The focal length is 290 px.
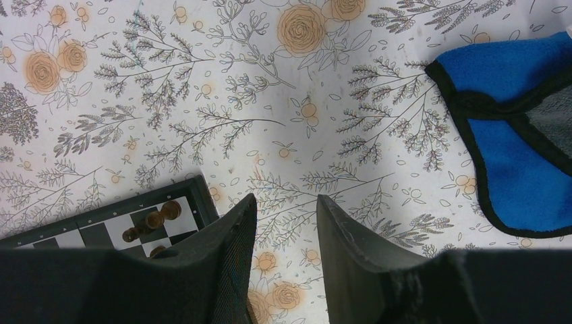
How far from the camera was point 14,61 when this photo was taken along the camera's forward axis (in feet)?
0.949

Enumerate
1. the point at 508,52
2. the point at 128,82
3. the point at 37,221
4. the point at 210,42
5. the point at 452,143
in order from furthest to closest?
the point at 37,221 → the point at 128,82 → the point at 210,42 → the point at 452,143 → the point at 508,52

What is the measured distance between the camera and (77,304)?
30 millimetres

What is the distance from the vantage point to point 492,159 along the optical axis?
0.698ft

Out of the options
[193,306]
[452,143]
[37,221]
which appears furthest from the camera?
[37,221]

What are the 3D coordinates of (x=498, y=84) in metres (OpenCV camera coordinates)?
(0.138, -0.054, 0.190)

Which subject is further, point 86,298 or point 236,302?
point 236,302

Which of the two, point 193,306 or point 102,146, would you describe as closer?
point 193,306

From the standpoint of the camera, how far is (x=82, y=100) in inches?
11.13

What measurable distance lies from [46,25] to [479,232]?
43.2 cm

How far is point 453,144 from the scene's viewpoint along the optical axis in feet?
0.750

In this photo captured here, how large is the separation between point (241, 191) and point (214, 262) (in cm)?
20.3

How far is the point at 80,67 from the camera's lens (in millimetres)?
277

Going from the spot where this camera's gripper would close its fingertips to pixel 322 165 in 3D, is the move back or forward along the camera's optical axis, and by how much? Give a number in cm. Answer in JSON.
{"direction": "forward", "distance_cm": 10.1}

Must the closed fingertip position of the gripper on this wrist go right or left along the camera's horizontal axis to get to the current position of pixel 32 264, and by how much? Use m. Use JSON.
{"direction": "left", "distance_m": 0.029}

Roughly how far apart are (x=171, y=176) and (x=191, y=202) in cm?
3.9

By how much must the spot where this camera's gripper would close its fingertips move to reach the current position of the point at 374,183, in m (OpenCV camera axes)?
(0.073, -0.003, 0.096)

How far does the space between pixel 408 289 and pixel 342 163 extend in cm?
20.5

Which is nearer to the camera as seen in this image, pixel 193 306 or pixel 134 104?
pixel 193 306

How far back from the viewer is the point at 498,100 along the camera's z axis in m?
0.194

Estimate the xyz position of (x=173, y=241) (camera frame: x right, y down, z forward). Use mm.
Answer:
(-108, 72, 272)

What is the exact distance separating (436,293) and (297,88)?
0.222 metres

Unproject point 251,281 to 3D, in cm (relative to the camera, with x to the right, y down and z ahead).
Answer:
(-3.6, 11.3, 28.3)

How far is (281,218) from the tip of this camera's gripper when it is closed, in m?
0.120

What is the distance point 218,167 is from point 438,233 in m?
0.199

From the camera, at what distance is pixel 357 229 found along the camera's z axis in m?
0.097

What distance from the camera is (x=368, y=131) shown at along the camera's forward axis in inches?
9.41
